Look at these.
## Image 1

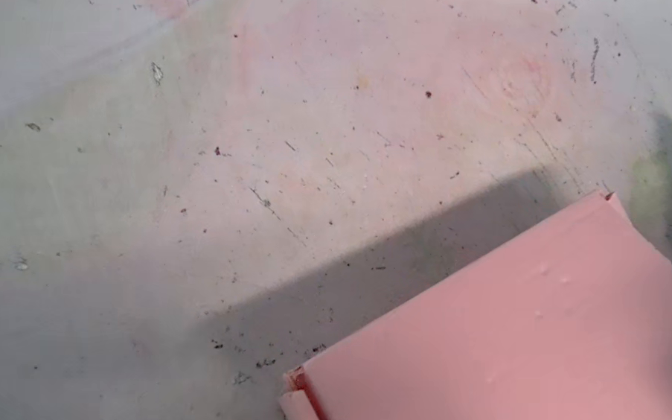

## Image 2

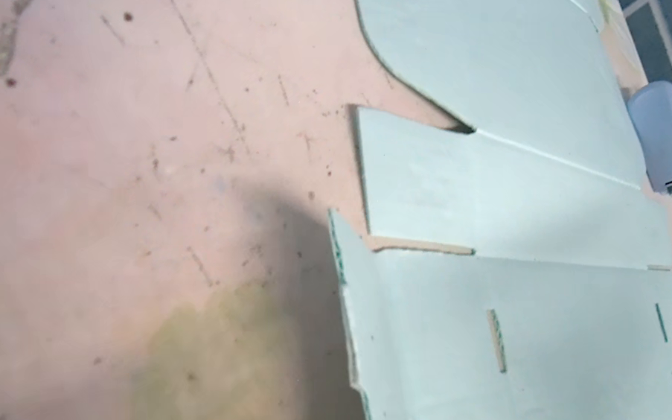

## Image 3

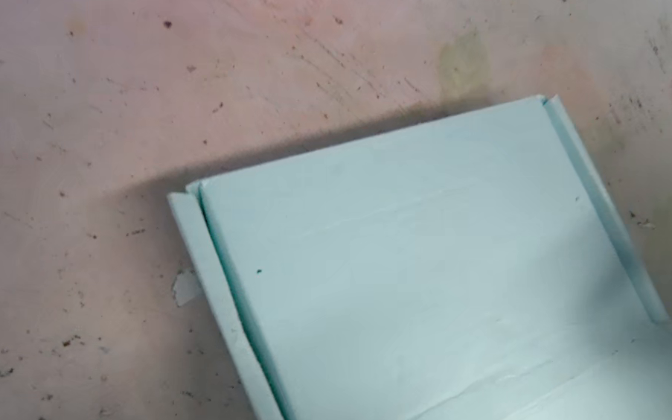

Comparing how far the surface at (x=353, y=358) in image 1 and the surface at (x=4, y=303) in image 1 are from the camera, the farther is the surface at (x=4, y=303) in image 1.
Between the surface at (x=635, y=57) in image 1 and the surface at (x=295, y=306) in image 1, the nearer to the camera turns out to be the surface at (x=295, y=306) in image 1.
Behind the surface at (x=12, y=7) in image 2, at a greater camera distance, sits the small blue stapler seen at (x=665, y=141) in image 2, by 7 in.
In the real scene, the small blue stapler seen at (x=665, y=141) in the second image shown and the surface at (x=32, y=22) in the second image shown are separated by 12 in, point to point.
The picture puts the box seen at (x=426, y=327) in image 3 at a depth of 6 in.
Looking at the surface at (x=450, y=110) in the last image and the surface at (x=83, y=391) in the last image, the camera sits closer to the surface at (x=83, y=391) in the last image.
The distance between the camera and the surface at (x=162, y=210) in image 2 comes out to 4 in.
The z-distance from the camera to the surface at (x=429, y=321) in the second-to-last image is 6 in.
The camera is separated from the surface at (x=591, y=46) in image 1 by 12 in.
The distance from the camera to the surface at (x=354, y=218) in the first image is 9 in.
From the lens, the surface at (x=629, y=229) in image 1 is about 8 in away.
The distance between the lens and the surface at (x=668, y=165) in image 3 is 11 in.
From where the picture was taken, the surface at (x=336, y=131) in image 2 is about 6 in away.
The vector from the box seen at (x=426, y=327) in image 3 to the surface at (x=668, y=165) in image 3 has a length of 8 in.
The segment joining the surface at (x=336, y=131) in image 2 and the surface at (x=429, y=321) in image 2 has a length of 2 in.
